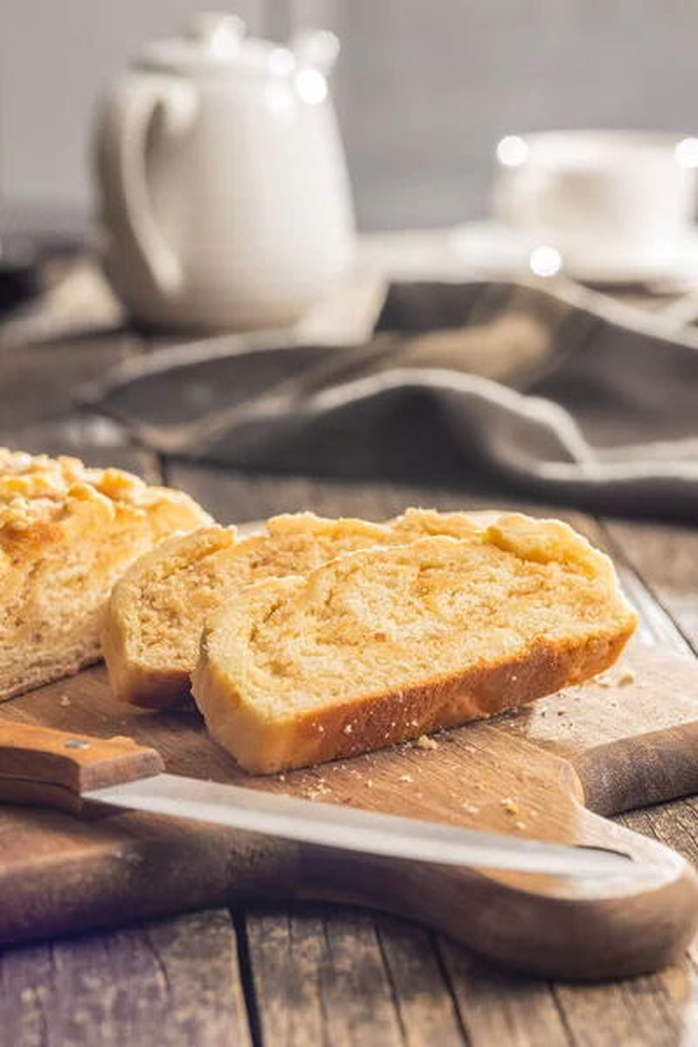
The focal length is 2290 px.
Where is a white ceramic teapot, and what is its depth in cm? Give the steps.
Position in the image: (222, 180)
Edge pixels: (215, 327), (229, 16)
Apparent span = √((229 − 215)² + (327 − 16)²) = 311 px
Physical span ≈ 15.1 cm
Depth = focal length × physical span / apparent span = 2290 × 15.1 / 311 = 111.2 cm
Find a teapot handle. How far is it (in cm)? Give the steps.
Position in the image: (133, 164)
Edge pixels: (138, 77), (164, 295)
Apparent span = √((164 − 138)² + (295 − 77)²) = 220 px
Physical span ≈ 10.4 cm
Depth = focal length × physical span / apparent span = 2290 × 10.4 / 220 = 108.3 cm
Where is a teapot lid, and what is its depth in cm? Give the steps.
Position in the image: (215, 49)
Edge pixels: (143, 47), (292, 54)
Apparent span = √((292 − 143)² + (54 − 47)²) = 149 px
Physical span ≈ 7.3 cm
Depth = focal length × physical span / apparent span = 2290 × 7.3 / 149 = 112.2 cm
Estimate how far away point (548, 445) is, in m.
0.953
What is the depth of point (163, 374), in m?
1.018
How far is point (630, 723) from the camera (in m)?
0.732
